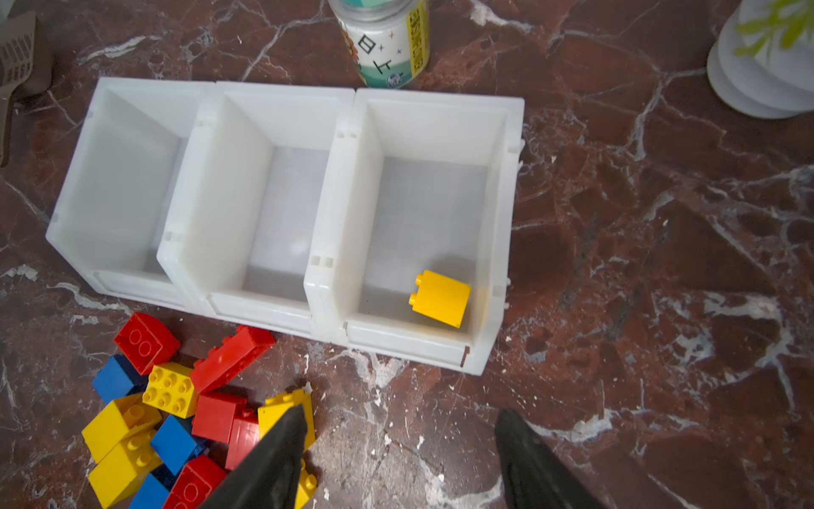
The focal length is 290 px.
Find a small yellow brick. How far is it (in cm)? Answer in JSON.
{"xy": [171, 393], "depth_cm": 26.2}
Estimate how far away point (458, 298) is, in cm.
22.2
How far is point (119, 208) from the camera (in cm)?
27.7
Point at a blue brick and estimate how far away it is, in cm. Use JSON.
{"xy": [117, 382], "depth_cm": 27.7}
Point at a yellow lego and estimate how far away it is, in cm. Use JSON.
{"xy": [439, 301], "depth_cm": 22.4}
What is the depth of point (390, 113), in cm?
21.8
